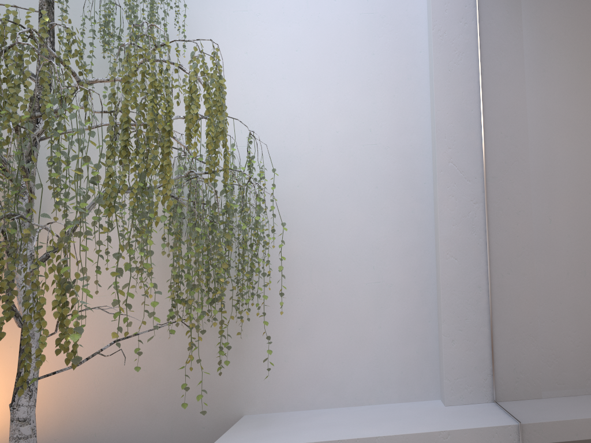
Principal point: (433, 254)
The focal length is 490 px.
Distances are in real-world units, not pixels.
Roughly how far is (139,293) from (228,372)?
0.70 meters

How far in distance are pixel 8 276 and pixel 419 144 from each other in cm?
217

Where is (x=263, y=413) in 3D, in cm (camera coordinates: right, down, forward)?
(-98, 94, 286)

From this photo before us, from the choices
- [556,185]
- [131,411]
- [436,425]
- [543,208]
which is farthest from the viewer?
[131,411]

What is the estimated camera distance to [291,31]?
3090 millimetres

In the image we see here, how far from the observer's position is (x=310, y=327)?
294cm

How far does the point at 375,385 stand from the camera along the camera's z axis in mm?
2951

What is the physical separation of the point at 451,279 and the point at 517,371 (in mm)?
730

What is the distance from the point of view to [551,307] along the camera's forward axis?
190 centimetres

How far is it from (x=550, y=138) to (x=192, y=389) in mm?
2403

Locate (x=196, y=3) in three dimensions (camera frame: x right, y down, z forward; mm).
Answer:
(-1503, -1571, 3034)

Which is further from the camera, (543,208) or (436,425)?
(436,425)

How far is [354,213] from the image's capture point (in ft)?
9.95

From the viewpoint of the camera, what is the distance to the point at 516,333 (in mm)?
2373

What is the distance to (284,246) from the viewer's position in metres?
2.96

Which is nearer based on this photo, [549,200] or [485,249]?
[549,200]

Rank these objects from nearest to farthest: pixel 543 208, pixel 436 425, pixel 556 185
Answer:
1. pixel 556 185
2. pixel 543 208
3. pixel 436 425

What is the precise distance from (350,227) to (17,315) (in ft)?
5.41

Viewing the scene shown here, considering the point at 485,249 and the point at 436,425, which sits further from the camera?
the point at 485,249

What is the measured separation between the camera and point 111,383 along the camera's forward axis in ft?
9.11

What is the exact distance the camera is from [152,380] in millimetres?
2804

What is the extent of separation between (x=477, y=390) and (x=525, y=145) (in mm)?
1451

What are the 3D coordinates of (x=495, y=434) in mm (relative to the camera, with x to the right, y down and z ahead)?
(321, 864, 2332)
